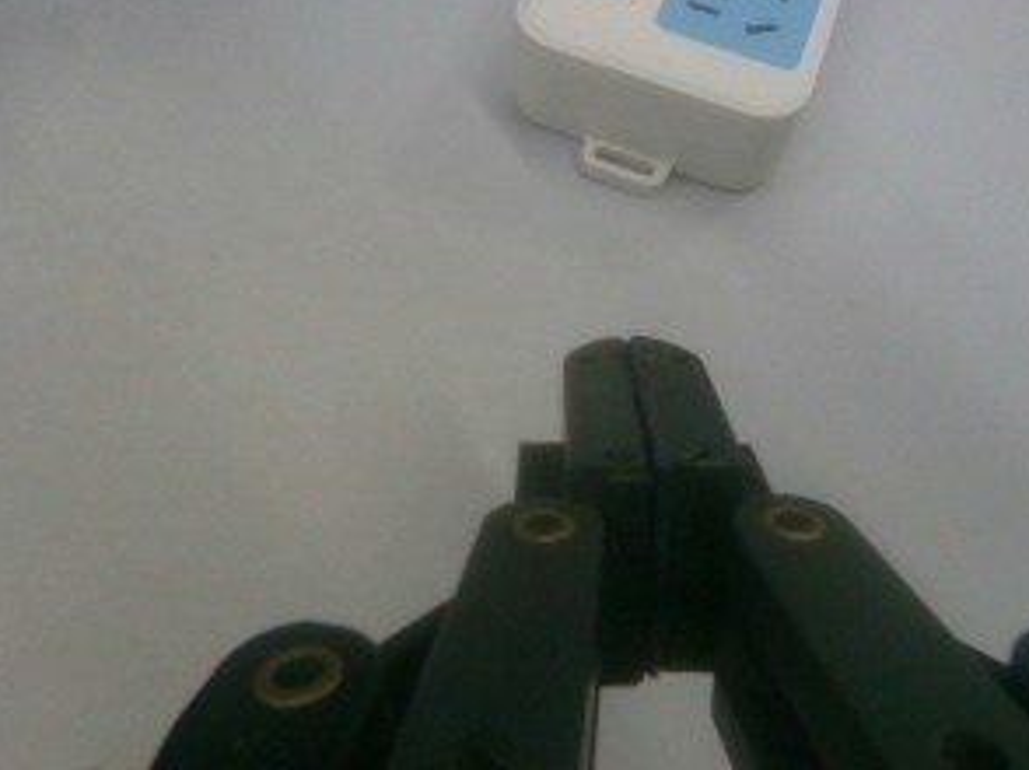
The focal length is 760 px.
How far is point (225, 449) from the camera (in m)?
0.157
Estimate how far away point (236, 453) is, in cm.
15.7
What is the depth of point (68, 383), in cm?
16.1
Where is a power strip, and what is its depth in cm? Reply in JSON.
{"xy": [677, 19], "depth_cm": 17.6}
